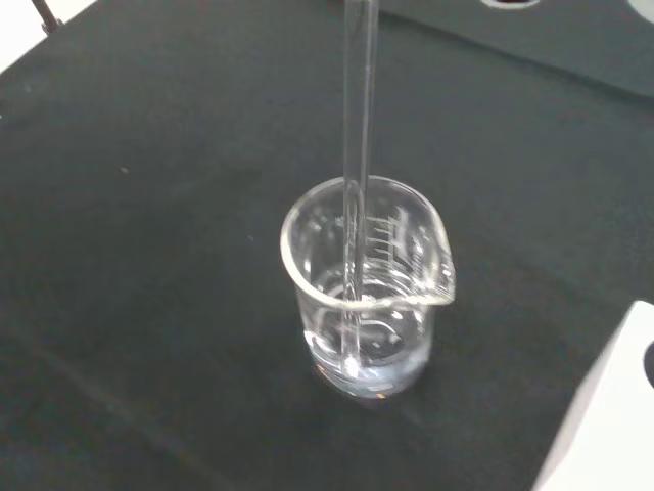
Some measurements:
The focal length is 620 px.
Of the two, the spot at pixel 155,113 and the spot at pixel 331,275, the farther is the spot at pixel 155,113.
Of the two, the spot at pixel 281,53 and the spot at pixel 36,374, the farther is the spot at pixel 281,53.
The camera is separated from the spot at pixel 257,315 by 350 millimetres.
